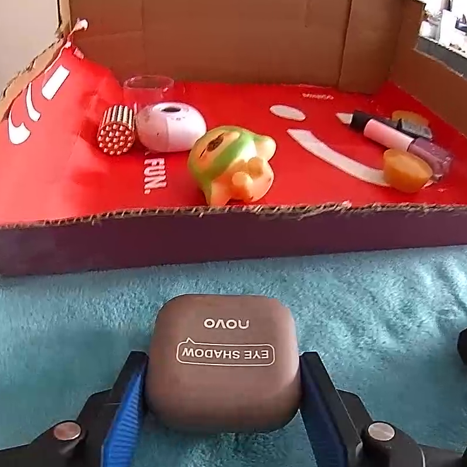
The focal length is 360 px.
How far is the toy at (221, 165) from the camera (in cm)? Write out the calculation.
Actual size ≈ 4.3 cm
Endpoints: (187, 165), (270, 165)
Size in pixels = 270 - 187 = 83 px
Distance = focal length × actual size / size in pixels = 360 × 4.3 / 83 = 18.7 cm
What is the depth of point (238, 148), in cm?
17.3
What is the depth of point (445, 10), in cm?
106.4
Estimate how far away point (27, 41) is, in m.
1.006
